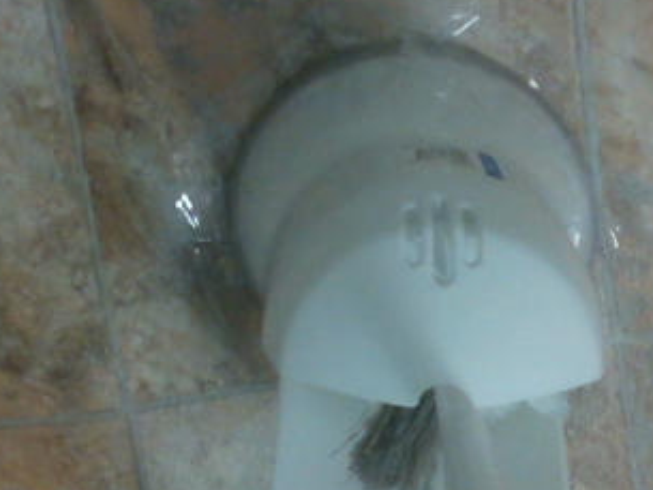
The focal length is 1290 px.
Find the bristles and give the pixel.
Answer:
(397,446)

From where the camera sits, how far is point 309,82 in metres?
0.473

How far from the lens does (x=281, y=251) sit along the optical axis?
1.268 ft

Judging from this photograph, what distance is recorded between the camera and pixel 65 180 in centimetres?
49.3

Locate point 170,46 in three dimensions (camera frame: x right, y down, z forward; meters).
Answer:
(-0.058, -0.074, 0.475)

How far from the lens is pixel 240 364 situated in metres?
0.514

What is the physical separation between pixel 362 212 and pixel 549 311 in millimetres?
58

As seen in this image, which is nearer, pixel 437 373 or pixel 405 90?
pixel 437 373

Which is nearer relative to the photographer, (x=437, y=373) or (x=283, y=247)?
(x=437, y=373)

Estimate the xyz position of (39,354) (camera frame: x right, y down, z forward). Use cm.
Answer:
(-11.3, 4.3, 51.2)

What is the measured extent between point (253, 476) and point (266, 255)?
12.3 cm

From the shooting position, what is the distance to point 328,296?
0.338 meters

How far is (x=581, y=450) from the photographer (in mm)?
518

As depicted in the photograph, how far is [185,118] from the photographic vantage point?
0.483m

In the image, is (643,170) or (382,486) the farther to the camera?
(643,170)

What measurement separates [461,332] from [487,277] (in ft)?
0.053

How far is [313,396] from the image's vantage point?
0.406 metres

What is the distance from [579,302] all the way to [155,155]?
204 mm
